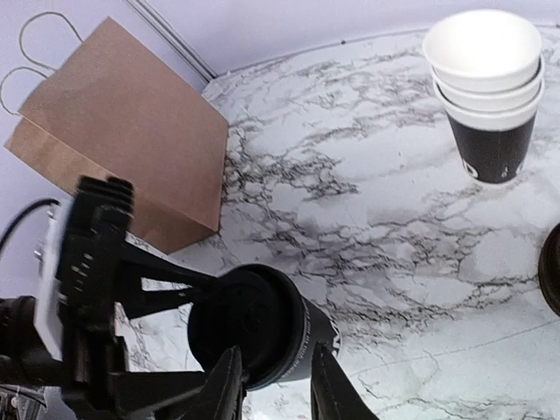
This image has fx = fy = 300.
Q1. Depth estimate for the spot at (230, 37), please.
A1. 660 millimeters.

Q2. How far back is the spot at (431, 312) relative to the spot at (47, 262), as seen by the camera?
A2. 129 millimeters.

Q3. Of the spot at (255, 190) and the spot at (283, 216), which has the smaller depth?
A3. The spot at (283, 216).

Q4. What's the depth to the spot at (240, 328)?
A4. 177 millimeters.

Q5. Give me the depth of the spot at (142, 119).
A5. 377 millimeters.

Q6. So how far is the spot at (230, 37) from the spot at (431, 312)?
A6. 713 millimeters.

